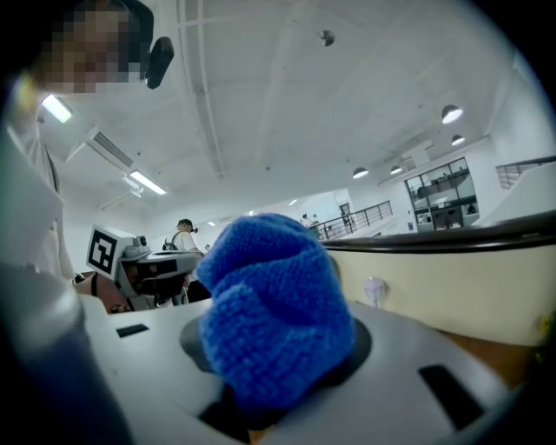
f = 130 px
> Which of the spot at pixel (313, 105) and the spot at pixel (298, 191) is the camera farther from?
the spot at pixel (298, 191)
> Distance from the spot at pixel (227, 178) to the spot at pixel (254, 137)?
around 1.55 meters
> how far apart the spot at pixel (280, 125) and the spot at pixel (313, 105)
around 0.86 meters
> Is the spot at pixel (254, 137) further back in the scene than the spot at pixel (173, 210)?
no
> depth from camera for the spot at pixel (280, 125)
around 2.61 meters
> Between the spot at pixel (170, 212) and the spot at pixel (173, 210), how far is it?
around 0.11 meters
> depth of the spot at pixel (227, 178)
around 3.74 meters
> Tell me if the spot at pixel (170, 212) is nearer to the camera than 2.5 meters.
no
